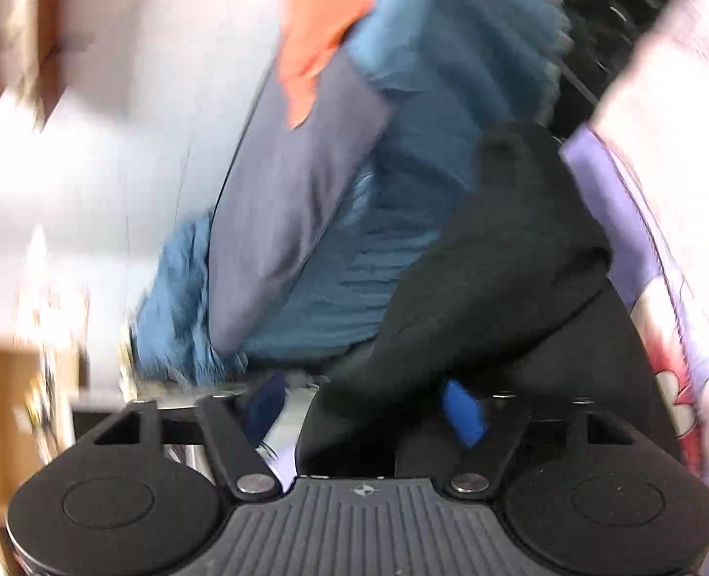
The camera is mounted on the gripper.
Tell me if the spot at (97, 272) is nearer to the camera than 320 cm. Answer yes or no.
Yes
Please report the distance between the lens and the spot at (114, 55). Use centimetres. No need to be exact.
Its depth is about 79 cm.
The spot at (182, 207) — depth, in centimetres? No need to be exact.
Somewhere near 166 cm.
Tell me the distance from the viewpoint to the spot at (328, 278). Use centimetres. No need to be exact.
Estimated at 86 cm.
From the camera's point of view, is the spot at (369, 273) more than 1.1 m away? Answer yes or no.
No
